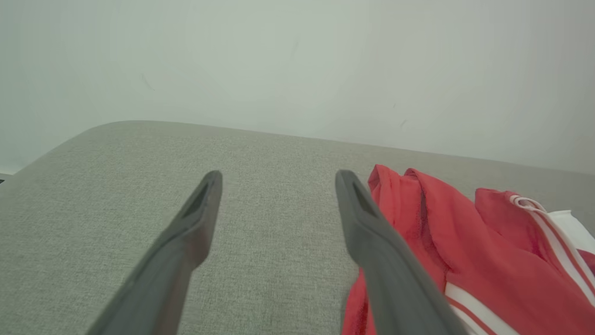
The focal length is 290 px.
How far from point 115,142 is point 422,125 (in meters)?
0.597

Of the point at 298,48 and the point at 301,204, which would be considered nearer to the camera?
the point at 301,204

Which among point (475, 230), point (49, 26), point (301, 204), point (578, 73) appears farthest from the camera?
point (578, 73)

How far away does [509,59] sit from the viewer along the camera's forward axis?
583mm

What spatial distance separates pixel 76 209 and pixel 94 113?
45.6 centimetres

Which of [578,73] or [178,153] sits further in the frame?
[578,73]

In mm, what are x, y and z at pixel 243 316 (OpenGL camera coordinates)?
(-37, -102, -196)

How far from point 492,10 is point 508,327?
0.585m

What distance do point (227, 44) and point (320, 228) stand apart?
0.437 metres

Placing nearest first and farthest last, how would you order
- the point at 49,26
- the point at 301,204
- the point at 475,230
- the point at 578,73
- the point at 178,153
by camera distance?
1. the point at 475,230
2. the point at 301,204
3. the point at 178,153
4. the point at 49,26
5. the point at 578,73

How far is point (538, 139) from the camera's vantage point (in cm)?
66.9

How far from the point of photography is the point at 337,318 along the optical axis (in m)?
0.206

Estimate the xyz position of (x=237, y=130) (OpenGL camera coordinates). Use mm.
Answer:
(-100, 60, -461)

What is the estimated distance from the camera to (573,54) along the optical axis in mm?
582

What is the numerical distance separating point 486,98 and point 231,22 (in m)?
0.554

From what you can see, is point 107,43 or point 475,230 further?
point 107,43

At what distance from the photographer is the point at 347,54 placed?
1.855 feet

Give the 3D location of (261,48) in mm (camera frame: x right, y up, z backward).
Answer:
(-73, 238, -553)

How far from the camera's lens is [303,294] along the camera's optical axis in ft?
0.708

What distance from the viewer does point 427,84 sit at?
23.63 inches

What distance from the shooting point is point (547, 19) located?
0.550 metres

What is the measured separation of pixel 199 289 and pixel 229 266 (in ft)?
0.090

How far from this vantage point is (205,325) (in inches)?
7.35
